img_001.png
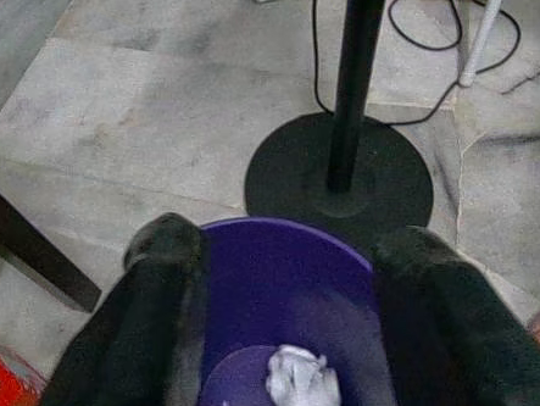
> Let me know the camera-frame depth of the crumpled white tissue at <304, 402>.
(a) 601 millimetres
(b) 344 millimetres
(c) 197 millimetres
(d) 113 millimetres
a
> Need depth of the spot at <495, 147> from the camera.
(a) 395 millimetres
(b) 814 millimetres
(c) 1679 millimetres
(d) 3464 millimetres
b
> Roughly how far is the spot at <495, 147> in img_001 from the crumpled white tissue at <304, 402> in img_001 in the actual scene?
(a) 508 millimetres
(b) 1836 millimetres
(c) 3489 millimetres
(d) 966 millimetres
a
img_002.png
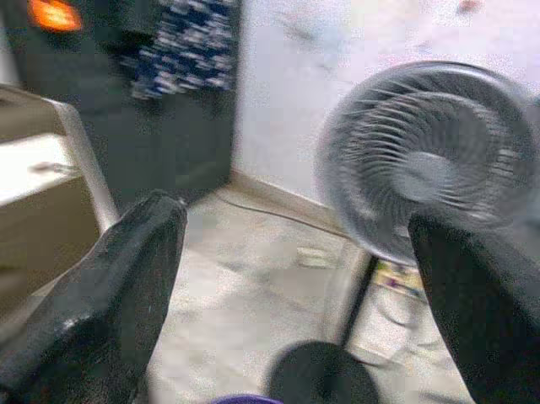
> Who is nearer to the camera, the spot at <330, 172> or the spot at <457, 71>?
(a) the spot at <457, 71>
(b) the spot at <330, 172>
a
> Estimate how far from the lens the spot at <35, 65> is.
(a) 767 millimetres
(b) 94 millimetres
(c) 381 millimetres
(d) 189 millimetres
a
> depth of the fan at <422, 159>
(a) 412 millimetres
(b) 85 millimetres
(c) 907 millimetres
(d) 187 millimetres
a
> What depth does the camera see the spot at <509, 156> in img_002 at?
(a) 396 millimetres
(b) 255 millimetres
a
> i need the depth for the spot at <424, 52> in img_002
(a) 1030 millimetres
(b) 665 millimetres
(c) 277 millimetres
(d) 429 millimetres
a
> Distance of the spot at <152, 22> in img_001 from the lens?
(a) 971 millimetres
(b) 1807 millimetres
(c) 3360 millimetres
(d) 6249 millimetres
a
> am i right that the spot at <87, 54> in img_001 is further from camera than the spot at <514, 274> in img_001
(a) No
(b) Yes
b
